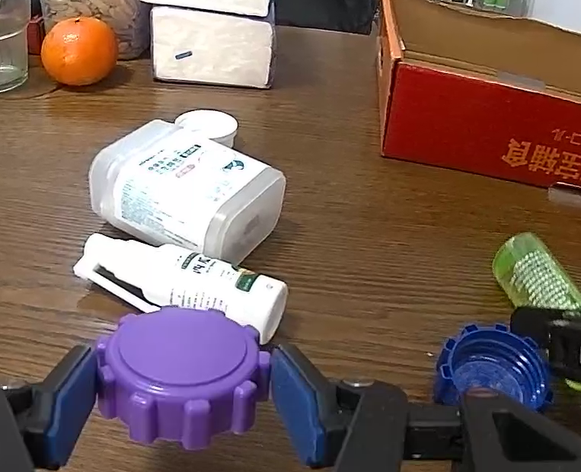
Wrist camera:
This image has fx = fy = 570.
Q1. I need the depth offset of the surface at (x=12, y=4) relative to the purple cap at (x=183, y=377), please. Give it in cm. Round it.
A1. 25cm behind.

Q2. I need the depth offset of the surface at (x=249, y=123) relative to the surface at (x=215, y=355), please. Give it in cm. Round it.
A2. 26cm behind.

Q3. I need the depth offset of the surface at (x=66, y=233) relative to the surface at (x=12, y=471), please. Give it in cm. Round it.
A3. 22cm behind.

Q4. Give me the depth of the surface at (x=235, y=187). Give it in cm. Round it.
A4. Approximately 27cm.

